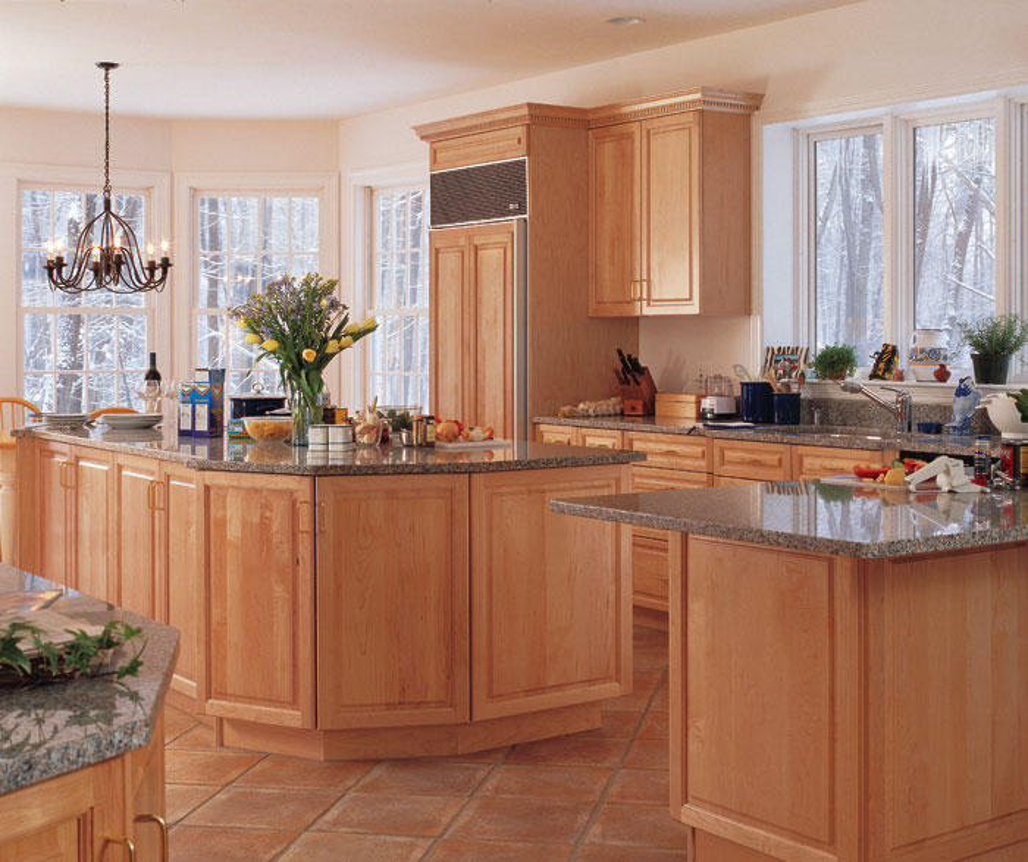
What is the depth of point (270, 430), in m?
4.75
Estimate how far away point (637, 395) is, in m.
6.56
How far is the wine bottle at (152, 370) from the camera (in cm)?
562.1
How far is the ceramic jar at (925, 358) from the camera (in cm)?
551.2
